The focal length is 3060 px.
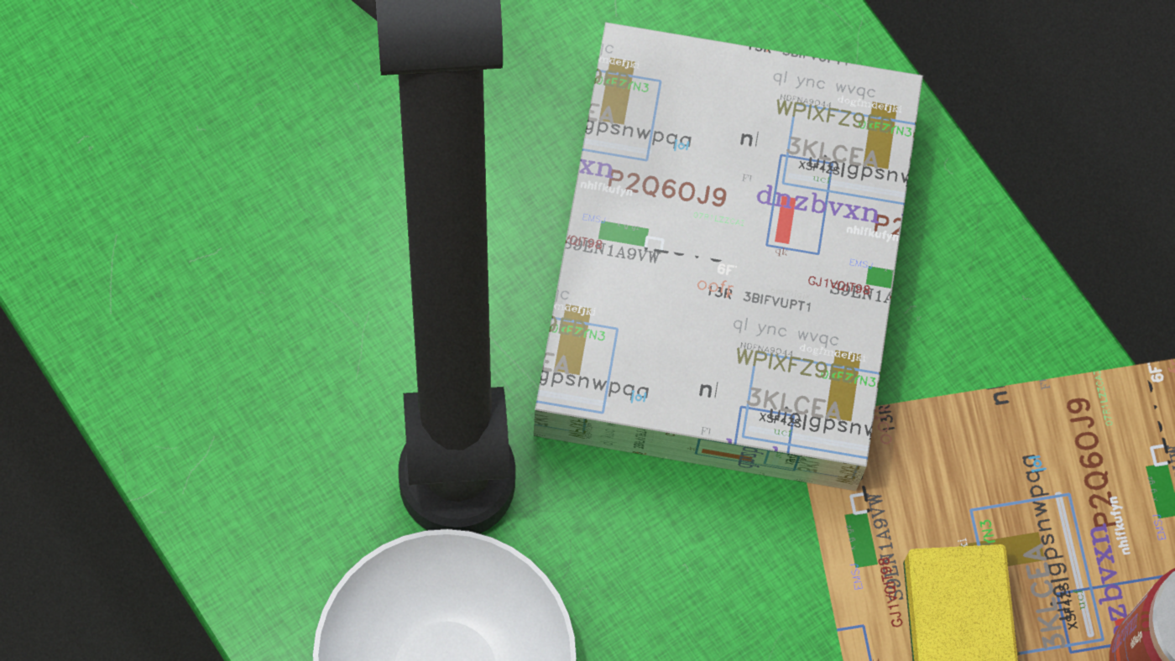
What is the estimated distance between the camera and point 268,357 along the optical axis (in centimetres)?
193.6

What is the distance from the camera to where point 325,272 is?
6.418 ft

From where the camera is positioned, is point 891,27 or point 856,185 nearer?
point 856,185

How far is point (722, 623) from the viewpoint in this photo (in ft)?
6.205

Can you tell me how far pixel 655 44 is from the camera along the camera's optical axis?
1953 millimetres

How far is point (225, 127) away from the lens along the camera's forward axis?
1.986 m

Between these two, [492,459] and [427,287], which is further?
[492,459]

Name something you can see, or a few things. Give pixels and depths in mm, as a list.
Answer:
- box [729, 257]: 1908 mm

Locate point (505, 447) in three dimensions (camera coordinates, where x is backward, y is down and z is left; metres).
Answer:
(-1.791, 0.069, 0.048)

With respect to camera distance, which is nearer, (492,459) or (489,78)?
(492,459)

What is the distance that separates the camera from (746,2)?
2028 millimetres

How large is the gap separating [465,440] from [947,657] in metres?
0.329

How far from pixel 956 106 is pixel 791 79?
780 mm

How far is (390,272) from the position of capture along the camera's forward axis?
1.958 meters

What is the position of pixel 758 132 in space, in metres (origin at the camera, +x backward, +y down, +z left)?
(-1.936, -0.125, -0.108)

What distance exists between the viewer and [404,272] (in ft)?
6.424

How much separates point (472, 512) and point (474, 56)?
0.460m

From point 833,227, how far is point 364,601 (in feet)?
1.227
